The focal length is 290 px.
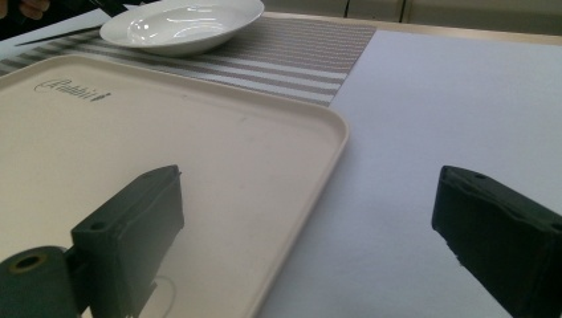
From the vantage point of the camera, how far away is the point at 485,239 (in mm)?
74

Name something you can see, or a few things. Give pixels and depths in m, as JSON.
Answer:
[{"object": "bare blue tabletop", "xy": [464, 100], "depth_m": 0.249}, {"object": "tray", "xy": [199, 164], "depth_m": 0.208}]

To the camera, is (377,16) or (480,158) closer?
(480,158)

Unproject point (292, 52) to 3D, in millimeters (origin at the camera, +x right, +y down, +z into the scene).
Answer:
(15, -128, 341)

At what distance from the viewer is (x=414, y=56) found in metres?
0.317

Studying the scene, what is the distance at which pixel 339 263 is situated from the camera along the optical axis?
0.150 metres

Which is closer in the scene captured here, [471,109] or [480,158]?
[480,158]

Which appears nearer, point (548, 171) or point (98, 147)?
point (548, 171)

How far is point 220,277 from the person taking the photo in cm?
14.7

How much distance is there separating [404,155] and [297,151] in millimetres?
76

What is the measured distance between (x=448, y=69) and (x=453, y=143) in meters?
0.120

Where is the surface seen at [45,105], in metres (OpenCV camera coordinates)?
(-0.235, -0.055, 0.286)

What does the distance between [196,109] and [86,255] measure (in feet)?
0.707

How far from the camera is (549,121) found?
222mm

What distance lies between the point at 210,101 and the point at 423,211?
199mm

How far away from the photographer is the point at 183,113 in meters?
0.258

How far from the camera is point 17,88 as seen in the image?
31.6 centimetres

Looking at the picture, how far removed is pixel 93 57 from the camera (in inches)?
13.46
